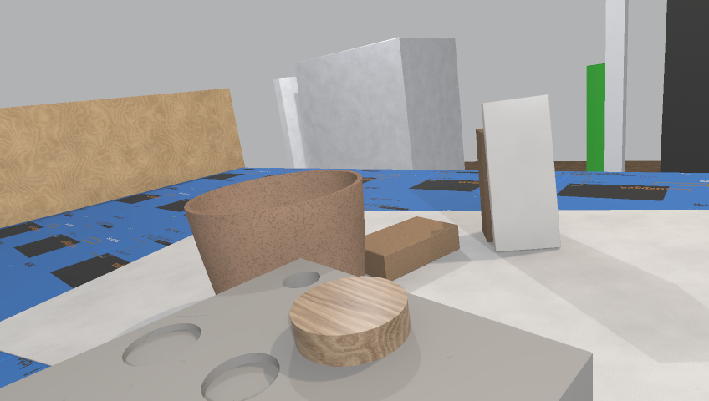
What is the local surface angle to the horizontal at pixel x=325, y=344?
90°
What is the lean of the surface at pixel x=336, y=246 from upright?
6°
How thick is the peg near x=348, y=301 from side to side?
4.8 centimeters
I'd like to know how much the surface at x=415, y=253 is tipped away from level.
90°
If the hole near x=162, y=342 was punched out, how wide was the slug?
3.2 centimeters
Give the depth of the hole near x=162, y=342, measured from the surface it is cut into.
0.3 centimeters
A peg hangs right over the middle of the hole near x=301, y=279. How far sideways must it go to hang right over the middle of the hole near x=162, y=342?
7.3 centimeters
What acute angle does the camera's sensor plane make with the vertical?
14°
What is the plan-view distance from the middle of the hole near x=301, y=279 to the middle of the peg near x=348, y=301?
6.3 centimeters
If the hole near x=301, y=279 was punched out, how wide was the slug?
2.1 centimeters
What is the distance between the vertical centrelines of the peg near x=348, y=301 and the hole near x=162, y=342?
8.4 centimeters
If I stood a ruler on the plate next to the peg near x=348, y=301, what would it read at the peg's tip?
1.3 centimeters
